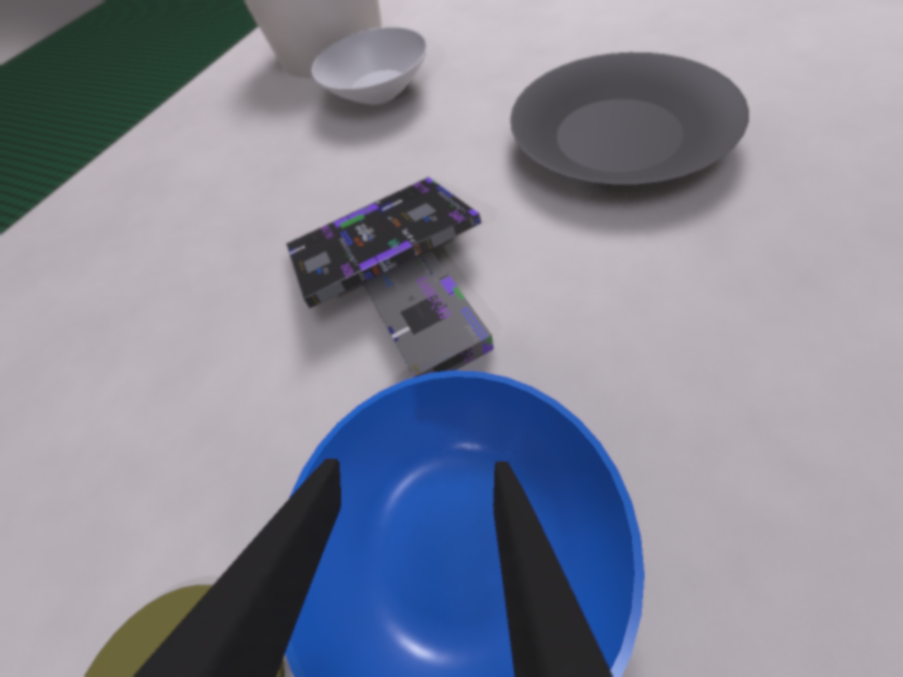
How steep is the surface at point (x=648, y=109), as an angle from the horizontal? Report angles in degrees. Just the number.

1

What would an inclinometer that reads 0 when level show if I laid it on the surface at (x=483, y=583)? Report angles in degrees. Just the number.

0

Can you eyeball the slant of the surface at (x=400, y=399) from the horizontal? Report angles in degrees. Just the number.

61

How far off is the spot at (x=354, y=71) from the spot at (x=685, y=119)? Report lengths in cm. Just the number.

28

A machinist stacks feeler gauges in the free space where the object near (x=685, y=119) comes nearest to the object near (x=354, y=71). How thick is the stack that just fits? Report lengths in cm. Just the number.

9

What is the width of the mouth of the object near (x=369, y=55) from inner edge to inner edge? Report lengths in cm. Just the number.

10

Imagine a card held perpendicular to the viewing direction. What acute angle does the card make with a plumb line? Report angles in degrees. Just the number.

57

